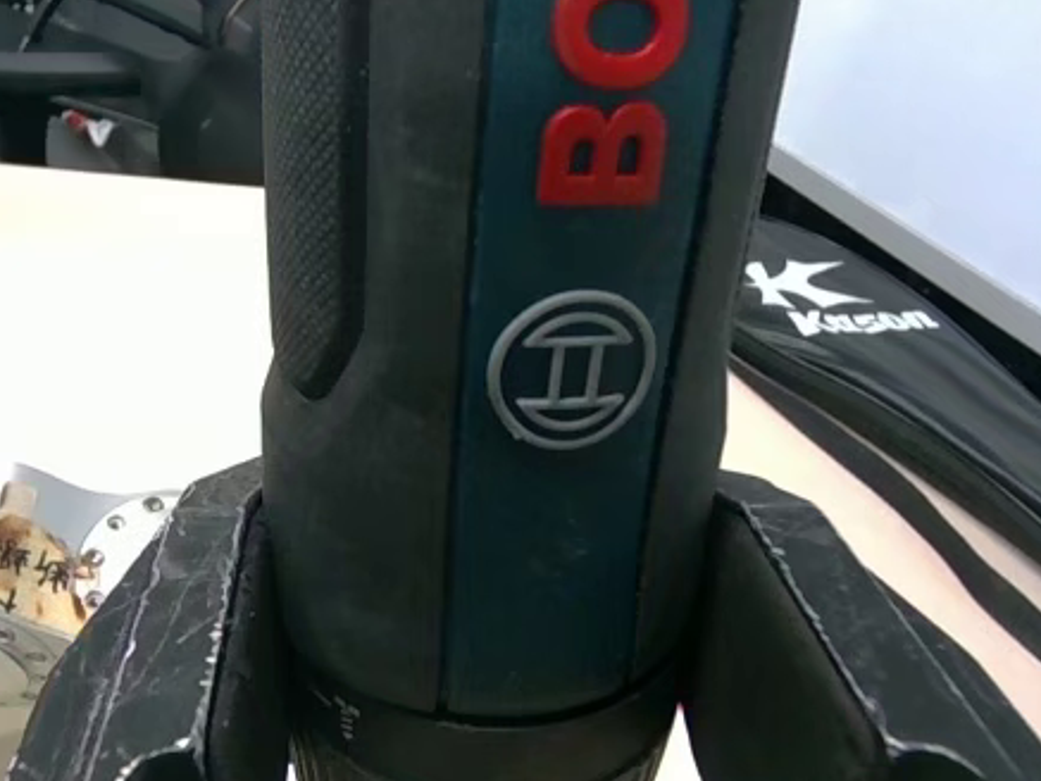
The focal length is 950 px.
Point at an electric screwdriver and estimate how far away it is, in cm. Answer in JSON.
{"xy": [532, 10], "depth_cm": 5.6}
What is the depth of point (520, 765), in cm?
7.6
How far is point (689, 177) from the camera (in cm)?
6.1
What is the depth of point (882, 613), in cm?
6.6
